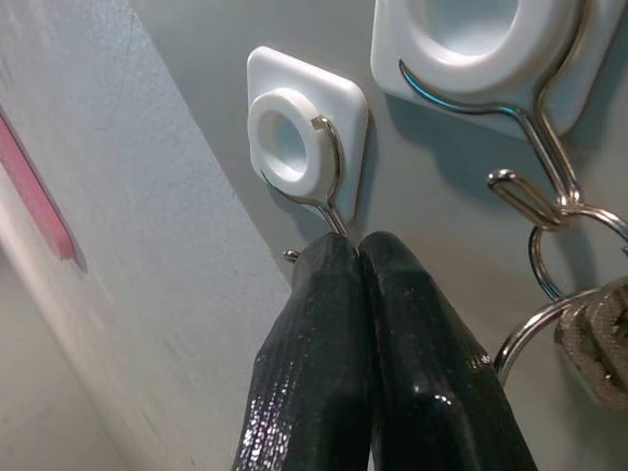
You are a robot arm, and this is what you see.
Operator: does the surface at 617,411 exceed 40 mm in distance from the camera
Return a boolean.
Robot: True
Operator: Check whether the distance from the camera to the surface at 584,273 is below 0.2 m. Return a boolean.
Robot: True
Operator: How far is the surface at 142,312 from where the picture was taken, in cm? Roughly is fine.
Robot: The depth is 40 cm.
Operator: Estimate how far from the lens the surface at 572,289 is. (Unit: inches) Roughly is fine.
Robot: Roughly 3 in.
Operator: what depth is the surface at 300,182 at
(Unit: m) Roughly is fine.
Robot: Estimated at 0.12 m.
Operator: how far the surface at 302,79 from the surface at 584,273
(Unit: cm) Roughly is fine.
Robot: Roughly 8 cm.
